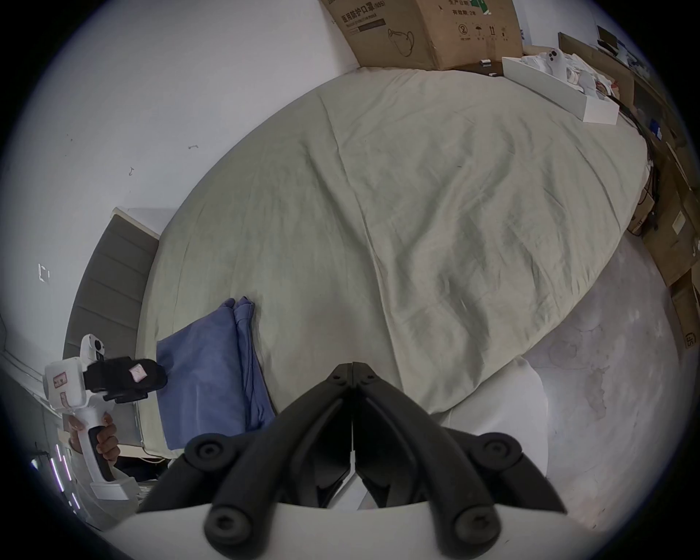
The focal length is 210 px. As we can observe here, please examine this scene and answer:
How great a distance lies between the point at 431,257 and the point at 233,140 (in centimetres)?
110.9

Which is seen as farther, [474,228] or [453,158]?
[453,158]

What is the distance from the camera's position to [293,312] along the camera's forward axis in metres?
0.218

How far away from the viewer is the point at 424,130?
9.95 inches

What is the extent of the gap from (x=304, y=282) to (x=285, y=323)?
0.050m

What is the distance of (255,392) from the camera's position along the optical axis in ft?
0.629

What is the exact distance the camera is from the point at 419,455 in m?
0.040

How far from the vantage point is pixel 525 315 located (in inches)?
4.90

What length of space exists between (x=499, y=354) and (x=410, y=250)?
4.72 inches

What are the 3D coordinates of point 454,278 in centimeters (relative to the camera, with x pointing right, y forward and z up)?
(8.9, 16.2, 0.1)

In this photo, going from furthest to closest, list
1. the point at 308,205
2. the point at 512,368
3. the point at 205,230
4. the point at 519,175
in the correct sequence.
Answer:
the point at 205,230
the point at 308,205
the point at 519,175
the point at 512,368

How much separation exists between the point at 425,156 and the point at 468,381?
0.854 feet

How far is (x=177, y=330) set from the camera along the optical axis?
1.098 feet

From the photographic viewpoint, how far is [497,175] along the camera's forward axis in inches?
7.01

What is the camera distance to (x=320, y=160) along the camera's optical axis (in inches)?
12.65

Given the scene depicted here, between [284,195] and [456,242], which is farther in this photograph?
[284,195]

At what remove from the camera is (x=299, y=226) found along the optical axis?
0.884ft

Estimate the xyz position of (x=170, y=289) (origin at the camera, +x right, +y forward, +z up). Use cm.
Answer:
(-50.1, 43.6, -2.6)

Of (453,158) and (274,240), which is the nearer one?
(453,158)

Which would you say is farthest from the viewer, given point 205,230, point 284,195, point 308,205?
point 205,230

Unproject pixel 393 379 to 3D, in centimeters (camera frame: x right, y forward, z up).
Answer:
(3.5, 15.2, -7.9)

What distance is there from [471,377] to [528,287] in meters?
0.087

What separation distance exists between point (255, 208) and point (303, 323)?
26.3 centimetres
